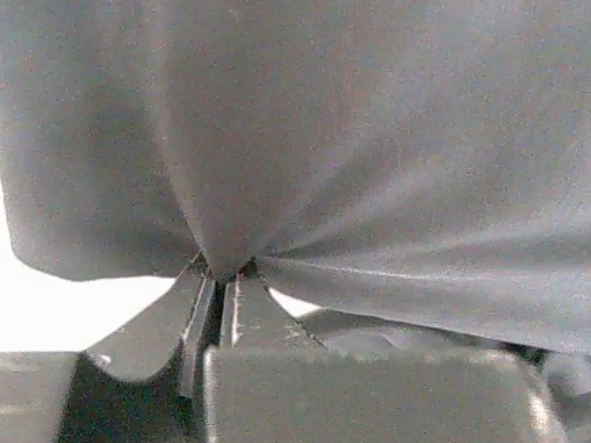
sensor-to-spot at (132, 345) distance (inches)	3
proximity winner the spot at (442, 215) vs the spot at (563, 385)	spot at (442, 215)
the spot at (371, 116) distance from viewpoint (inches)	5
